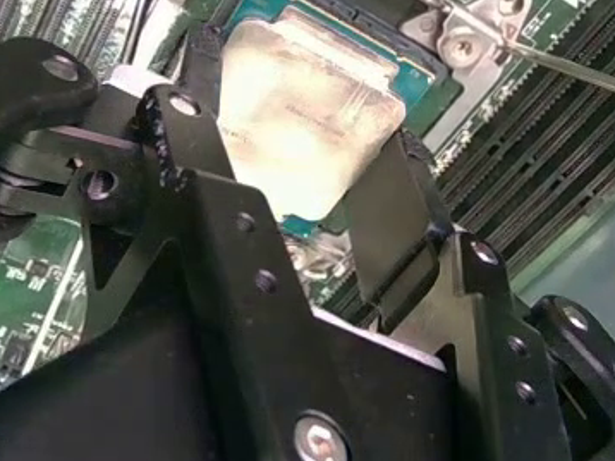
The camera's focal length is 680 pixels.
the depth at the spot at (517, 33)?

Approx. 5.9 inches

Determine whether the spot at (579, 381) is located at a distance greater than 7 inches from the camera.

No

Work out how far the spot at (189, 344) is from the camera's viewpoint.

Approx. 2.9 inches

distance from the spot at (438, 387) to the spot at (19, 444)?

Approx. 2.2 inches

Let me know the depth of the spot at (583, 233).

Approx. 7.4 inches

need distance the spot at (517, 33) to the spot at (371, 0)

Approx. 1.3 inches

Tell me how far into the scene the spot at (371, 0) sits, measured from the camera.

Approx. 5.6 inches

